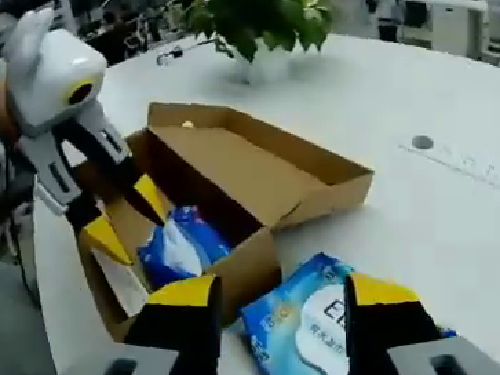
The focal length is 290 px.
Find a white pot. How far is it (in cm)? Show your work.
Location: (269, 66)
Edge pixels: (237, 68), (290, 54)
Size in pixels = sqrt((290 - 237)^2 + (68 - 54)^2) = 55 px
Real size ≈ 14.5 cm
Distance = focal length * real size / size in pixels = 290 * 14.5 / 55 = 76.5 cm
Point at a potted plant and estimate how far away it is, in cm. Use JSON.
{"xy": [256, 17], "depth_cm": 61.0}
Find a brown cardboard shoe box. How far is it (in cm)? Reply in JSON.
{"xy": [256, 179], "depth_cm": 31.8}
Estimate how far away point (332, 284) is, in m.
0.23
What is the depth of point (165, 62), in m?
1.13
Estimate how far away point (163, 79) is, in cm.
94.9
